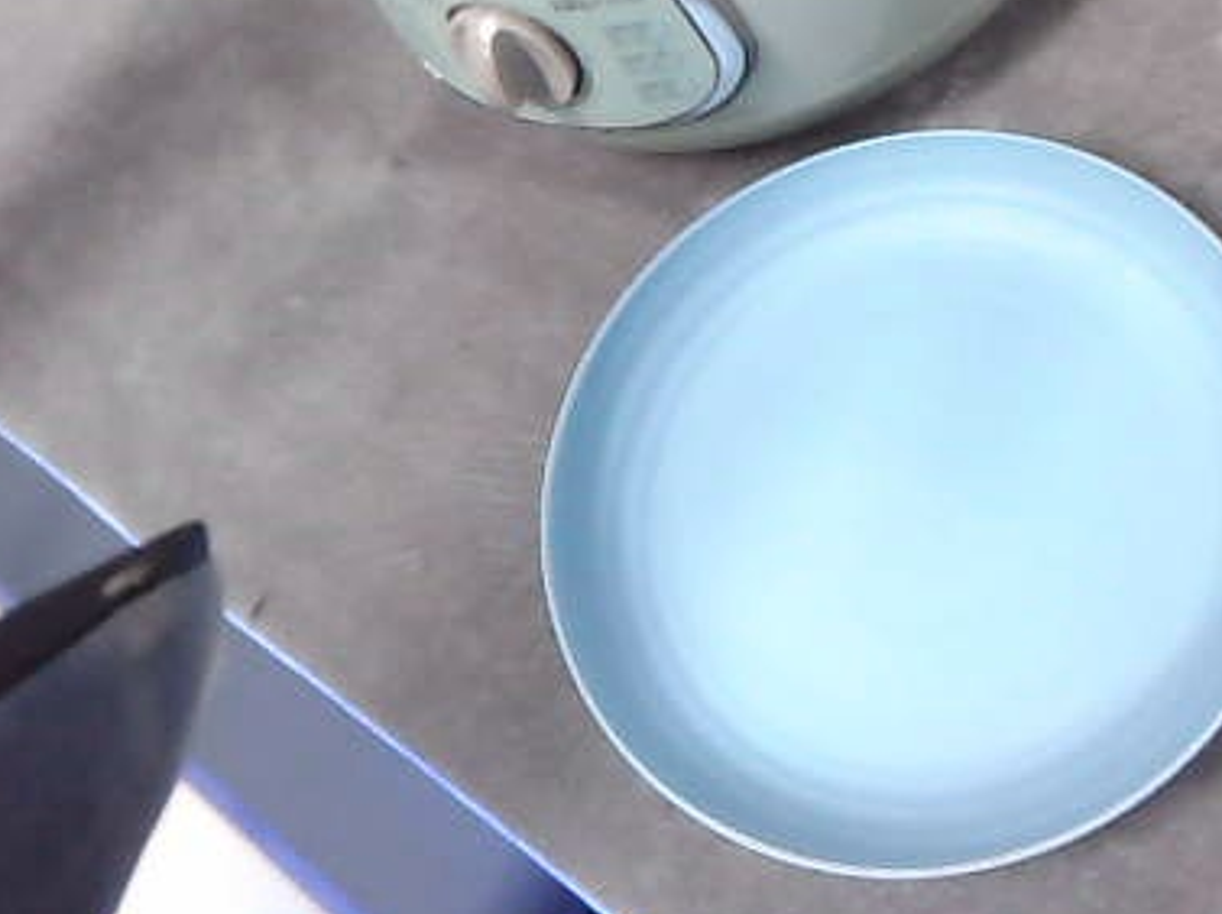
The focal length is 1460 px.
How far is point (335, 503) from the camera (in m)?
0.463
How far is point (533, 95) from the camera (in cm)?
41.1
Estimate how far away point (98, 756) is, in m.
0.107
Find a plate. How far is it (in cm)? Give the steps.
Position in the image: (922, 448)
Edge pixels: (789, 861), (1049, 145)
Size in the image = √((1049 − 789)² + (861 − 145)²) = 762 px
Real size ≈ 19.8 cm
Distance = focal length × real size / size in the image = 1460 × 19.8 / 762 = 37.9 cm
